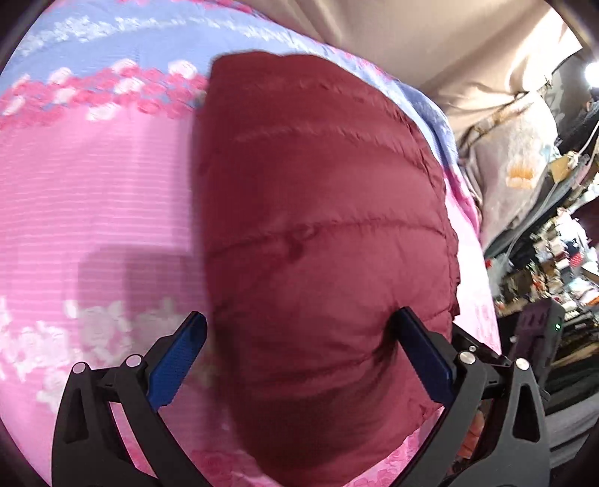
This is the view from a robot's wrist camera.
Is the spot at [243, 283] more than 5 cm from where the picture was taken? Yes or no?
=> yes
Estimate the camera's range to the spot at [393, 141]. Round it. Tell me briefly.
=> The depth of the spot at [393, 141] is 14 cm.
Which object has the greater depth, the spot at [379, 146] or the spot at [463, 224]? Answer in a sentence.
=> Comparing the spot at [379, 146] with the spot at [463, 224], the object at greater depth is the spot at [463, 224].
